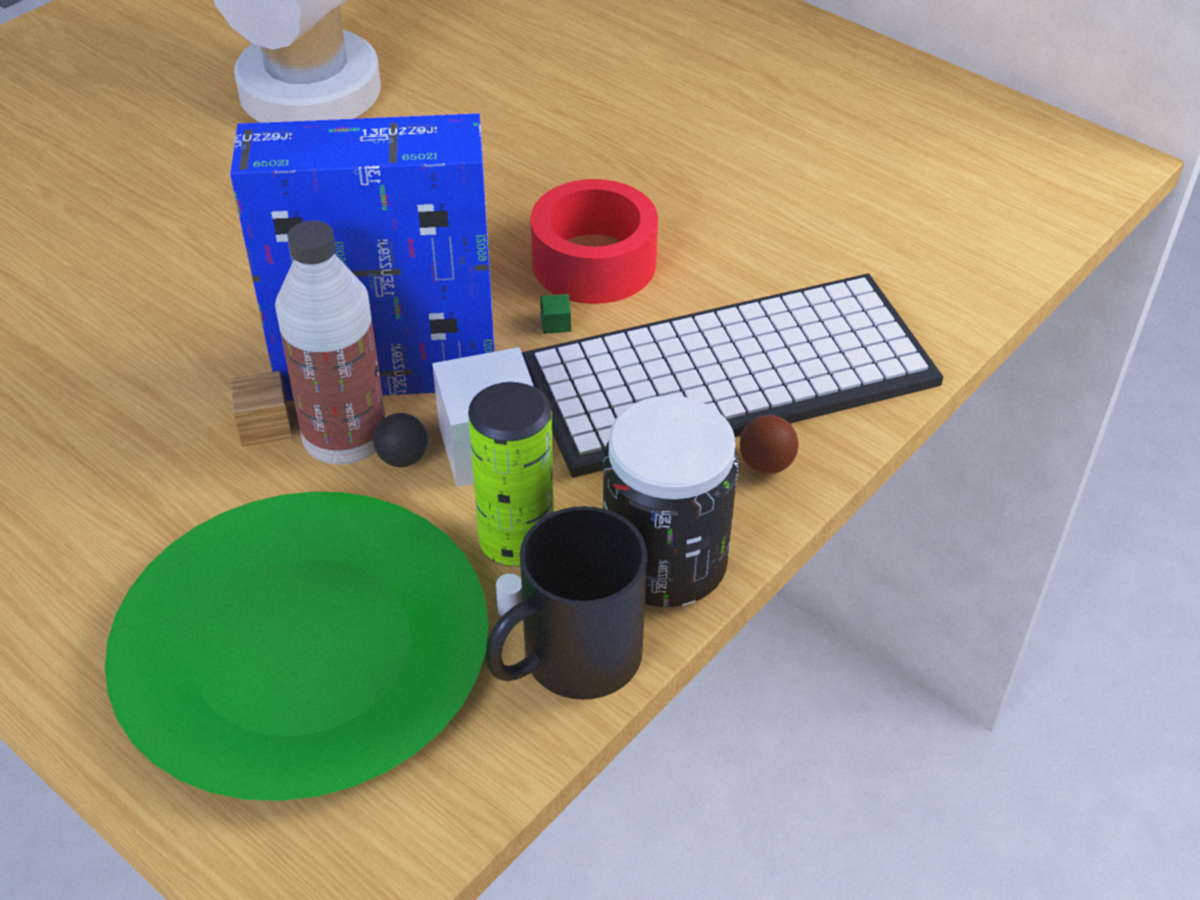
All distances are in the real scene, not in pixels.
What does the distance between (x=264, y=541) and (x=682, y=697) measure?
113.8cm

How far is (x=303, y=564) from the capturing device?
1.02 m

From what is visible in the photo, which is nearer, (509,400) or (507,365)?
(509,400)

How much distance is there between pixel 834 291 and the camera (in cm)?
120.6

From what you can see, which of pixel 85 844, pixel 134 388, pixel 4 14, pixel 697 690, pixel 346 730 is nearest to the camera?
pixel 346 730

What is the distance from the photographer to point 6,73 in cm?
144.6

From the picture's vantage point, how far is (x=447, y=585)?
1.00 meters

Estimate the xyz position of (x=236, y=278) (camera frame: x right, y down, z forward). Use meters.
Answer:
(-0.302, -0.143, 1.239)

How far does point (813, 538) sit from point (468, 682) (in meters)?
0.27

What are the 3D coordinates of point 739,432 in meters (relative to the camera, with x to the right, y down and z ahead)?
(0.104, -0.013, 1.111)

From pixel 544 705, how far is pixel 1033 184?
2.286ft

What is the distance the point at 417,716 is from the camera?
0.93m

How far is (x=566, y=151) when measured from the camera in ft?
4.47

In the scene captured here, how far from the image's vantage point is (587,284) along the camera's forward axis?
1.20 meters

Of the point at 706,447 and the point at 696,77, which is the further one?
the point at 696,77

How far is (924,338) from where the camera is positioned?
119.3 centimetres

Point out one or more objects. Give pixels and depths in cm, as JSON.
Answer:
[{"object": "ball", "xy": [400, 440], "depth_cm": 106.5}]

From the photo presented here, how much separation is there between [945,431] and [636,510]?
0.92 meters
